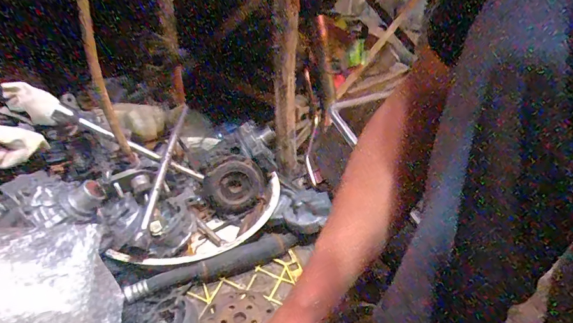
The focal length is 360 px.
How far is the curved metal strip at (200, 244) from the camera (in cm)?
63.0
